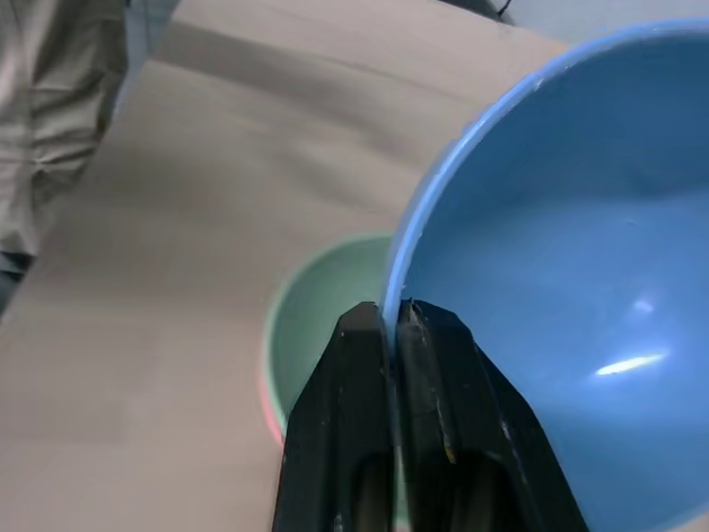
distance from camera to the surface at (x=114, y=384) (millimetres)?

Its depth is about 217 millimetres.

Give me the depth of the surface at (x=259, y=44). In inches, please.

Depth: 16.9 inches.

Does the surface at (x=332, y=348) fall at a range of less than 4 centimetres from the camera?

no

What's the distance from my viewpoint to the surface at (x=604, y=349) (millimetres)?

Roughly 143 millimetres.

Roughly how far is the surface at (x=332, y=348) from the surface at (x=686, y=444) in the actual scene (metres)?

It's about 0.129 metres.

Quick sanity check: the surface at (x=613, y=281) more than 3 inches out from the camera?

yes

